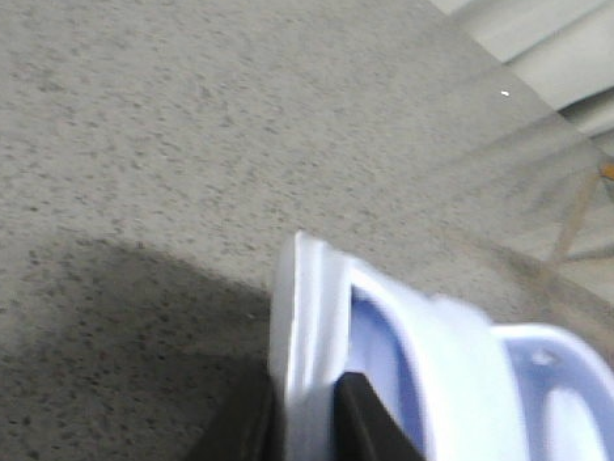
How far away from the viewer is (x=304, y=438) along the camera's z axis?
10.1cm

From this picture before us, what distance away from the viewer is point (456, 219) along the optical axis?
470mm

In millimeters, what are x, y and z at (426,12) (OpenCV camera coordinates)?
(103, -189, 565)

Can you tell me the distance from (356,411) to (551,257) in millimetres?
565

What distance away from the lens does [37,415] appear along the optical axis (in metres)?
0.184

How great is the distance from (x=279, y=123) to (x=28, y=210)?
0.153 metres

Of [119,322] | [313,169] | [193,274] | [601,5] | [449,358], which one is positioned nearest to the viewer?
[449,358]

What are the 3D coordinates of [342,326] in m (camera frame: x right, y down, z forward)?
(0.007, 0.018, 0.119)

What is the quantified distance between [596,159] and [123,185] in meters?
0.837

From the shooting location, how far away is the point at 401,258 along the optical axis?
385mm

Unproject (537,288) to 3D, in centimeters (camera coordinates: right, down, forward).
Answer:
(19.7, 5.0, 55.6)

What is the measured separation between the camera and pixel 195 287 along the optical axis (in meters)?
0.248

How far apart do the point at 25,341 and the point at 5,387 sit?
0.56 inches

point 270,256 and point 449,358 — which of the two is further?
point 270,256

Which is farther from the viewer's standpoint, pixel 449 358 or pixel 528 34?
pixel 528 34

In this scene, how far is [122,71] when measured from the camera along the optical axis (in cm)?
25.5

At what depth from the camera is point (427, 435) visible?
0.144m

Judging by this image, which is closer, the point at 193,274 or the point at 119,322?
the point at 119,322

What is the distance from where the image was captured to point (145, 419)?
211 mm

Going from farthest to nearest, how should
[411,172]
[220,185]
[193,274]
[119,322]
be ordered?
[411,172]
[220,185]
[193,274]
[119,322]

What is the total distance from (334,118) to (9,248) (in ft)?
0.731

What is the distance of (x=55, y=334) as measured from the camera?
0.644 ft

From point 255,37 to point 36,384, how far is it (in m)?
0.218
